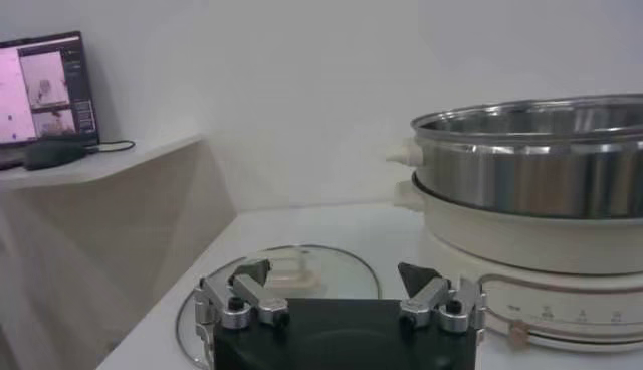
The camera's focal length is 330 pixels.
What distance is the steamer at (543,181) from the camera at? (Unit: centimetres) Just the number.

28.3

What distance is pixel (55,232) from the camera at? (Unit: centimetres) Just the number.

94.1

What distance is pixel (527,350) from the camera at? (Unit: centimetres) Just the number.

34.7

What distance is pixel (555,67) from the camera at? (Unit: centimetres) Just the number.

64.7

What distance is pixel (561,265) from the camera at? (Unit: centimetres) Just the number.

30.5

What distance is pixel (296,129) from the camera at? (Unit: centimetres) Just the number.

76.8

The steamer at (543,181) from pixel (296,129), distance? (Unit: centimetres) Just the number.

56.0

When you look at this photo, can you tell me which of the two, pixel (623,161) or pixel (108,337), is positioned farther away from the camera that took it?

pixel (108,337)

